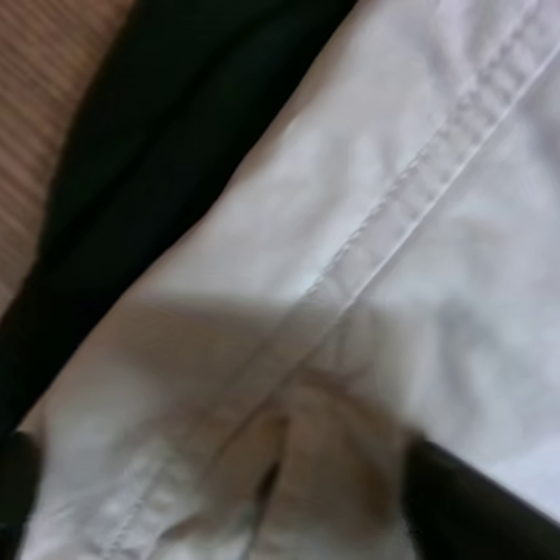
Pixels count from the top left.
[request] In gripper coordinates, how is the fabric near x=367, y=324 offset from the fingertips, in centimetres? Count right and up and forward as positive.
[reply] [2.8, 2.1, 1.4]
